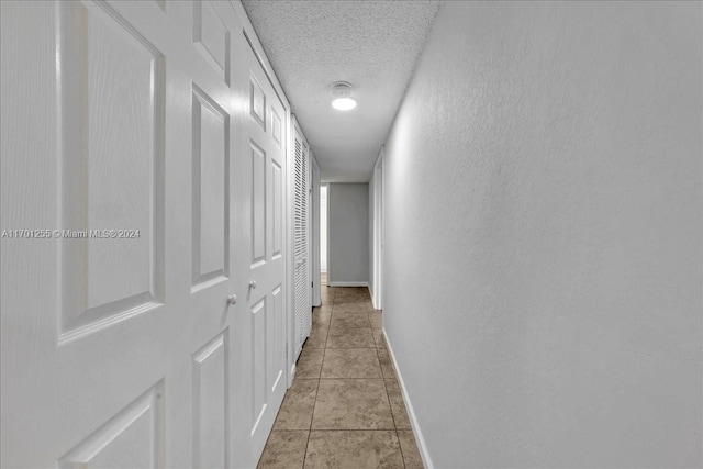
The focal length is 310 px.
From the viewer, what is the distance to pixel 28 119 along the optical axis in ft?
1.51

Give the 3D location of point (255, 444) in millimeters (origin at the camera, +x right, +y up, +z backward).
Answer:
(-480, -1049, -1571)

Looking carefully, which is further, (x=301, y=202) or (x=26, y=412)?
(x=301, y=202)

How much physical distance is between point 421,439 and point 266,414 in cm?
87

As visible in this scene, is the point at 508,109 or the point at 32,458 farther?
the point at 508,109

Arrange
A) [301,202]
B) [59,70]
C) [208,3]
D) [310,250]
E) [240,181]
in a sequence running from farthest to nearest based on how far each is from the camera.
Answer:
1. [310,250]
2. [301,202]
3. [240,181]
4. [208,3]
5. [59,70]

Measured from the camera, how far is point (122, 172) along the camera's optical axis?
25.9 inches

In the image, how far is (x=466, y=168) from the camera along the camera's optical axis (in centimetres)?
111

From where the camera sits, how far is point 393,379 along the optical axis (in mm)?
2576

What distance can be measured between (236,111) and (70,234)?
0.90 meters

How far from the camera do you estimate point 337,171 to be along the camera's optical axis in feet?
17.7

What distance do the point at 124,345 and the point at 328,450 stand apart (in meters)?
1.50

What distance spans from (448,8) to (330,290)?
18.4 ft

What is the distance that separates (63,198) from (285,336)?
6.45 feet

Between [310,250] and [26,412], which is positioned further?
[310,250]

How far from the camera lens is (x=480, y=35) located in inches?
38.6

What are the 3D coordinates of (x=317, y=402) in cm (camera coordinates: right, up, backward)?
(-24, -120, -224)

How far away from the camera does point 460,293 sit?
3.78ft

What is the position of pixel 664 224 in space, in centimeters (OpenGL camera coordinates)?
(41, 1, -41)

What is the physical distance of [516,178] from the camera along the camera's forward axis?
78 cm

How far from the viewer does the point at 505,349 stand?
2.70 ft

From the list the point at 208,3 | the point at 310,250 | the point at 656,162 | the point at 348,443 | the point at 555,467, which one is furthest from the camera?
the point at 310,250

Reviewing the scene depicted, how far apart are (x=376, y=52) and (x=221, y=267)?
1.43 metres
